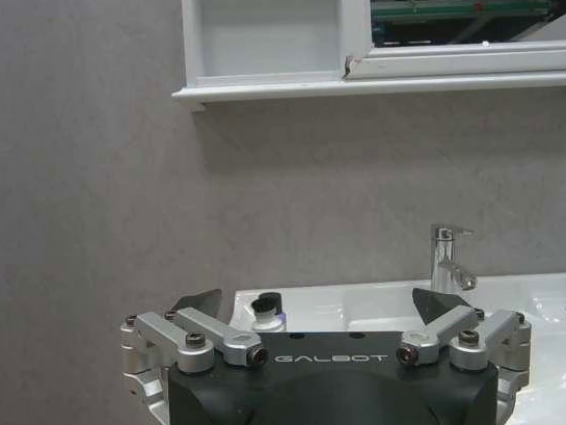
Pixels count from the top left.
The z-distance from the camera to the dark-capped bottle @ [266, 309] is 19.0 inches.
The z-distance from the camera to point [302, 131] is 31.7 inches.
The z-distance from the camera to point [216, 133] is 31.9 inches.
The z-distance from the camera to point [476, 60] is 26.7 inches.
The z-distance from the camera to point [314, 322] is 30.1 inches.
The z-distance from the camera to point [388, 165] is 31.7 inches.
